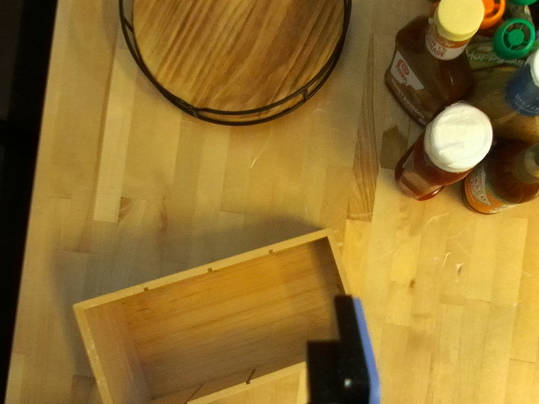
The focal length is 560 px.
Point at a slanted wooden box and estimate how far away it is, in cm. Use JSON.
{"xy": [197, 333], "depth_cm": 61.4}
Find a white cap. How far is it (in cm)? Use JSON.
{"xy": [459, 130], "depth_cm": 46.5}
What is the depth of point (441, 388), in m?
0.612
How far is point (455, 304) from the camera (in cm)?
61.2
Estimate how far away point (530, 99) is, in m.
0.427
